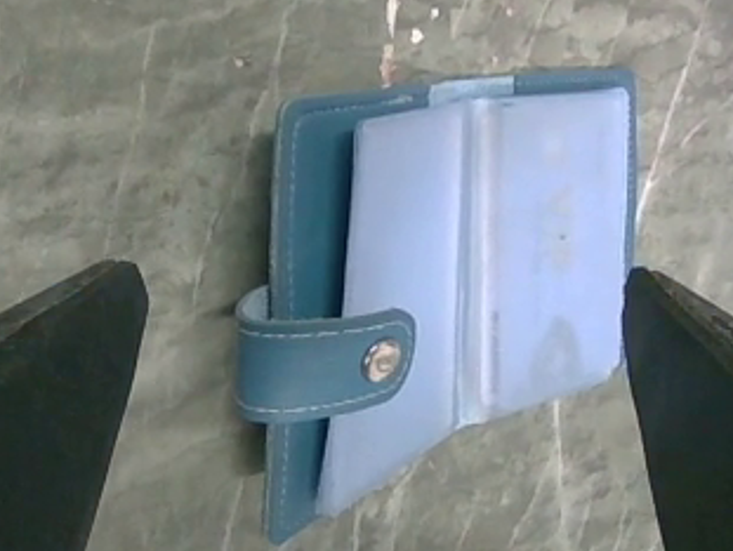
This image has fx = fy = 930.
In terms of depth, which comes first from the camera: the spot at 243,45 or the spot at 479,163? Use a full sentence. In this photo, of the spot at 243,45 and the spot at 479,163, the one closer to the camera is the spot at 243,45.
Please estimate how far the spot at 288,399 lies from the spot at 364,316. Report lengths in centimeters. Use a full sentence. The actual distance between the spot at 288,399 and the spot at 364,316 is close to 2.2 cm.
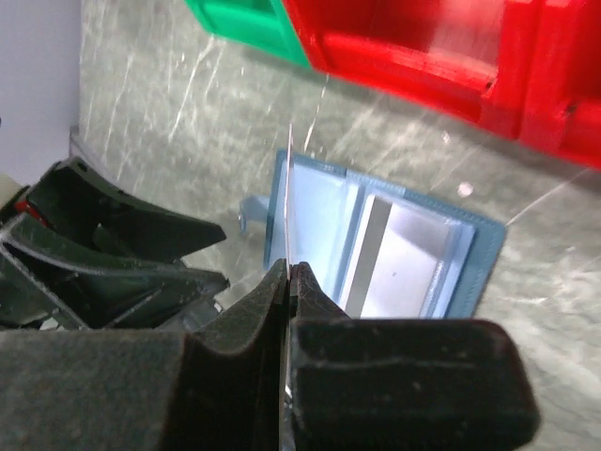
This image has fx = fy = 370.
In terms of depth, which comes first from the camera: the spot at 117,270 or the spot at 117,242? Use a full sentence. In this photo, of the spot at 117,270 and the spot at 117,242, the one closer to the camera is the spot at 117,270.
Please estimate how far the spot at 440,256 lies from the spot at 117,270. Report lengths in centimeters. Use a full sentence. The actual distance between the spot at 440,256 and the spot at 117,270 is close to 18.8 cm.
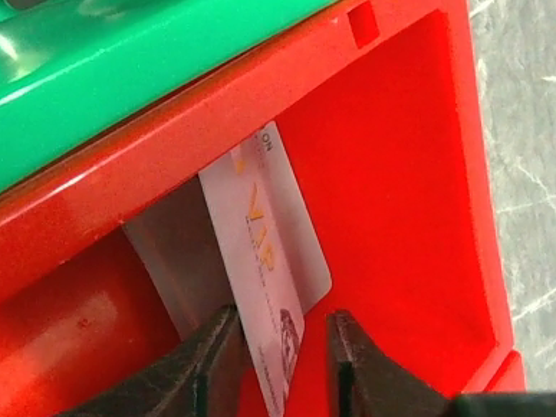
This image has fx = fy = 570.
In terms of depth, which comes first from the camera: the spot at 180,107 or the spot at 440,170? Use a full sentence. In this photo, of the spot at 180,107 and the spot at 440,170, the one closer to the camera is the spot at 180,107.
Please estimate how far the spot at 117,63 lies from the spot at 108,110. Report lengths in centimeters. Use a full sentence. The actual distance between the spot at 117,63 and the spot at 108,110 is close to 0.6 cm.
